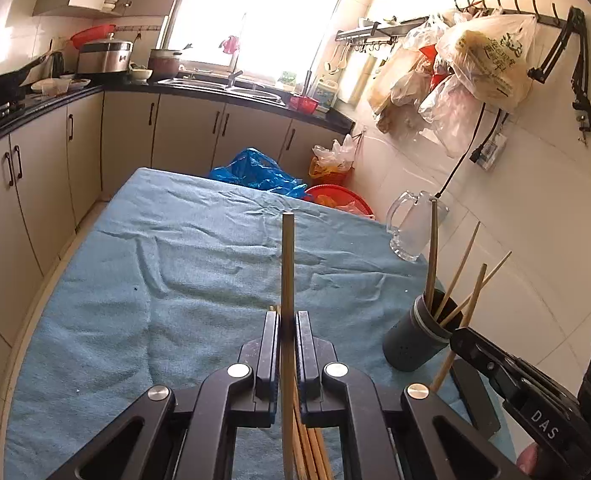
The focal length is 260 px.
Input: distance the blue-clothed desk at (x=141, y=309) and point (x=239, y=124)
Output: 48.6 inches
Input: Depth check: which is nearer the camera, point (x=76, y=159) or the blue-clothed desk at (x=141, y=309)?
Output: the blue-clothed desk at (x=141, y=309)
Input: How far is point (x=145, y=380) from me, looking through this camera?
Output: 7.6 inches
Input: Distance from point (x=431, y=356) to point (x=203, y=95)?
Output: 54.9 inches
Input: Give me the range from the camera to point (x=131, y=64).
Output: 47.4 inches
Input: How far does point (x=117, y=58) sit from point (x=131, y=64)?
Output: 16.4 inches
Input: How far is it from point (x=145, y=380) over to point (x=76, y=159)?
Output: 51.1 inches
